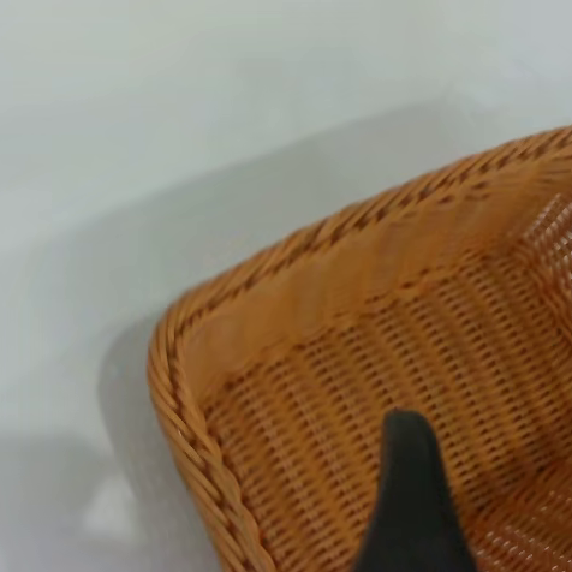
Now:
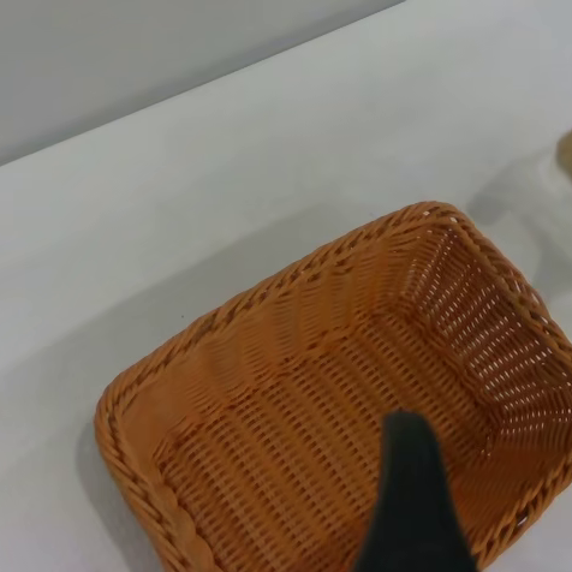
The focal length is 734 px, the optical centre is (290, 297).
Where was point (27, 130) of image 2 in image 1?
out of view
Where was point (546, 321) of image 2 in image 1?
out of view
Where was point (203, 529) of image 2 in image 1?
[250, 498]
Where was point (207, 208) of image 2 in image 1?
[293, 82]
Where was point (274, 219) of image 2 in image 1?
[373, 111]
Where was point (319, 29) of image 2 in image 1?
out of view
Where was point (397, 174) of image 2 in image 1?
[525, 82]
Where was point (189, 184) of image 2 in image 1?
[274, 45]
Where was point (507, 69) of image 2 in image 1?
out of view
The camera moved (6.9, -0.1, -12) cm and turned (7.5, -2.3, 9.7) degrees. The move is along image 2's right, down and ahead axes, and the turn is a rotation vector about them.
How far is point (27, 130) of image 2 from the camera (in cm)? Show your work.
Same point in image 1: out of view, so can't triangulate
Depth ≈ 56.8 cm
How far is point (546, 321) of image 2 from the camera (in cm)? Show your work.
Same point in image 1: out of view, so can't triangulate
Depth ≈ 49.5 cm
